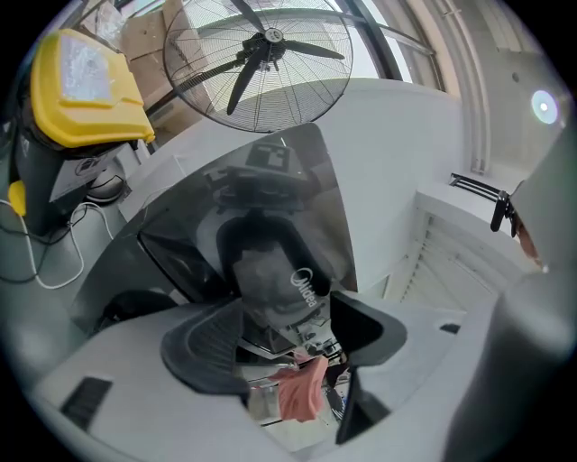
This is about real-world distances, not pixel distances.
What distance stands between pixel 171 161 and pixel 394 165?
4.944ft

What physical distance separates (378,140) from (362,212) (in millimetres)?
558

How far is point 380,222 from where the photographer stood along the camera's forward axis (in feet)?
3.285

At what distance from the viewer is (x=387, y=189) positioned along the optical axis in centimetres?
92.8

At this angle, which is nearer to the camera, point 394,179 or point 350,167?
point 350,167

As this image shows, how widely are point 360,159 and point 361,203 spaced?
0.982 feet

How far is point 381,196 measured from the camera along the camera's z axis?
0.925 metres

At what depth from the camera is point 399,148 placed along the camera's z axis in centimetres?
87.0

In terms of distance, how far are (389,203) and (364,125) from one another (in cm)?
64.6

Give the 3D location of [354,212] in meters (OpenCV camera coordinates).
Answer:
(0.464, -0.111, 0.868)

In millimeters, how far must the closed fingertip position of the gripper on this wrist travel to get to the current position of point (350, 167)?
879

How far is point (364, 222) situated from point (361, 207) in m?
0.127

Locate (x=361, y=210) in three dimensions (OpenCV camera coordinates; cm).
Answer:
(52.4, -12.7, 88.5)

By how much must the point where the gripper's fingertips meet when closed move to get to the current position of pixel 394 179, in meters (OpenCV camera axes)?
(0.898, -0.471, 0.822)

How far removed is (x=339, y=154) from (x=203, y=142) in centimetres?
74.2

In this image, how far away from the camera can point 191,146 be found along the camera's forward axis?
0.520 meters

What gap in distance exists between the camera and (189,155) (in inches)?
20.72

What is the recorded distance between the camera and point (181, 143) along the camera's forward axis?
1.636ft

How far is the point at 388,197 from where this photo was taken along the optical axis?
3.138 feet

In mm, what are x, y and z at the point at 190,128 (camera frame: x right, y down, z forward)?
(-468, -489, 490)

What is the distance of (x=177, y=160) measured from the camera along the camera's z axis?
1.669ft
